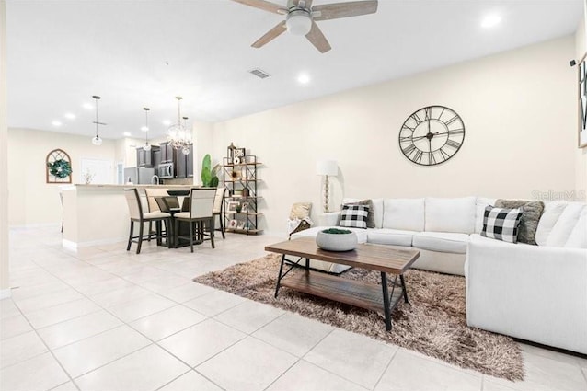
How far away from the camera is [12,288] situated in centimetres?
277

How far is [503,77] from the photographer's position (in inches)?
137

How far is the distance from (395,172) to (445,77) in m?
1.51

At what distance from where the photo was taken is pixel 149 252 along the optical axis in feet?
14.2

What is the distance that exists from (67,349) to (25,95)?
5531 mm

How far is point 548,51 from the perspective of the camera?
322cm

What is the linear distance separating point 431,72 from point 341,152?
1809 mm

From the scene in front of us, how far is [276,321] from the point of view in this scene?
205 cm

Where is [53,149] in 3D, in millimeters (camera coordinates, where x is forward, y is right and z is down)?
(7943, -7064, -1357)

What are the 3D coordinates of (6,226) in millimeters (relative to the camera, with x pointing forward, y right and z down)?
(2561, -2724, 297)

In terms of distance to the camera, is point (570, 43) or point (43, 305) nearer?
point (43, 305)

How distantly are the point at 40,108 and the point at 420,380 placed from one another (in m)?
7.95

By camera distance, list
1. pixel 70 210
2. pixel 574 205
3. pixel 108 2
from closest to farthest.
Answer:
pixel 574 205, pixel 108 2, pixel 70 210

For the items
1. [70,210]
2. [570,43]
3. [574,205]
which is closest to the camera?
[574,205]

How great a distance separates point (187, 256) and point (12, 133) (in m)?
7.33

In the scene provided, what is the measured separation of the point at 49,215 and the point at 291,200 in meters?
7.31

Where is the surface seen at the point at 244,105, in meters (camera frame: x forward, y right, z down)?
(5.61, -1.02, -1.88)

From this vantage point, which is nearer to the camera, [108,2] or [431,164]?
[108,2]

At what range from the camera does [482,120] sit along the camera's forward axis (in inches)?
143

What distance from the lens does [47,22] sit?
2805 millimetres

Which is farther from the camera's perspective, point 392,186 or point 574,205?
point 392,186

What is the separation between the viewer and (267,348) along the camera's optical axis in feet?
5.63

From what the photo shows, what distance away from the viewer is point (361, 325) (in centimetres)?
196
